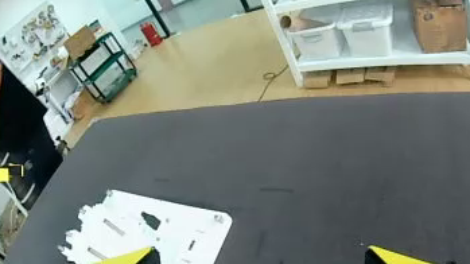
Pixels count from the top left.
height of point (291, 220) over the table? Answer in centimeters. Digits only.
0.0

